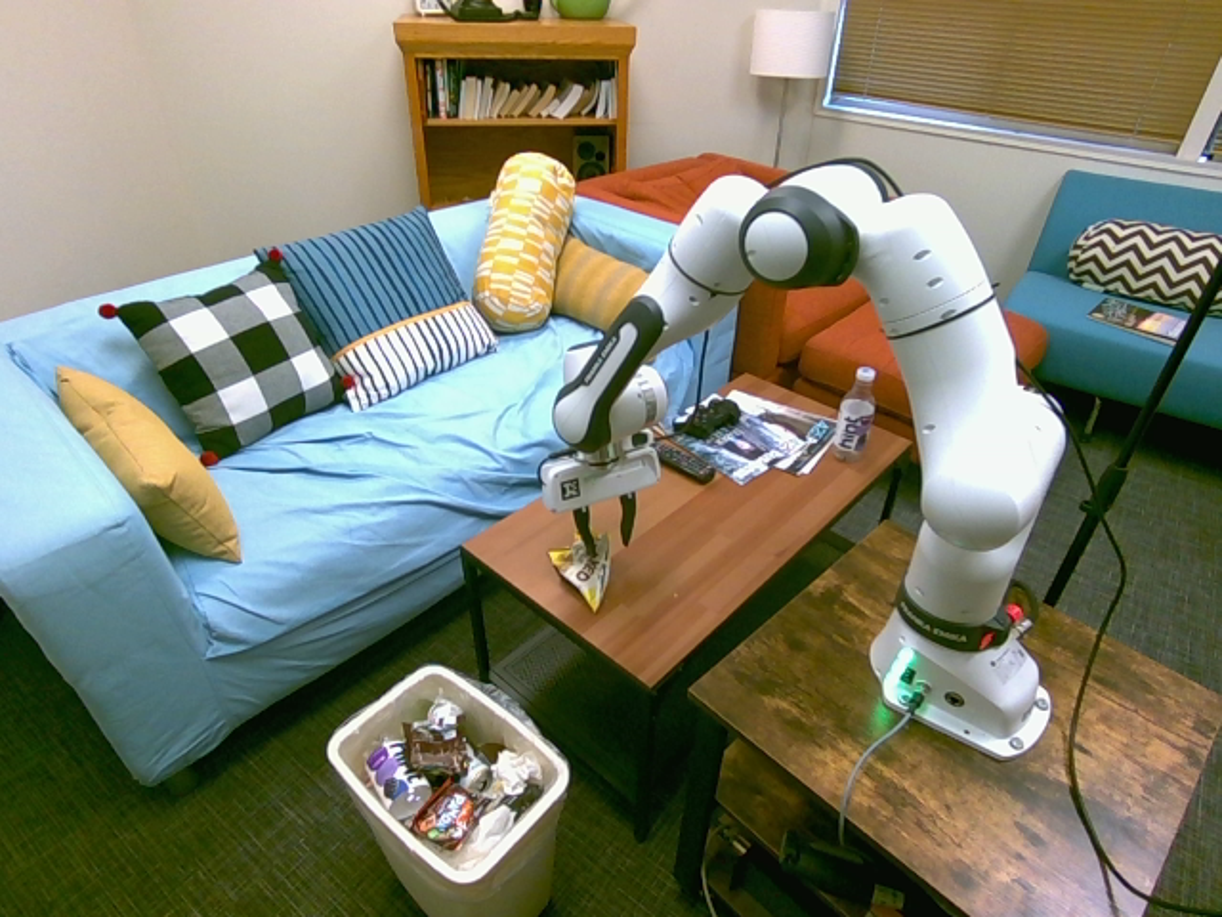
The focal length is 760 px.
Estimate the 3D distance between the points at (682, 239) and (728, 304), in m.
0.10
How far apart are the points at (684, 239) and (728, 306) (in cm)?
9.9
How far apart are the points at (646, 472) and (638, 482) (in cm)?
2.0
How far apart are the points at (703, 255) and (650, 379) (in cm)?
24.5
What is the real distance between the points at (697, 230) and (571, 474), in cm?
44.7
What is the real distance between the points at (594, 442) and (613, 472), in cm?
19.6
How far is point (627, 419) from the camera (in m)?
1.05
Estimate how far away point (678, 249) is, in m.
0.91
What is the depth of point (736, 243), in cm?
86.2
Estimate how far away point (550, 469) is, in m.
1.18
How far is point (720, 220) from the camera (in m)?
0.86
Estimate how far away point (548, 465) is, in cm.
117.5
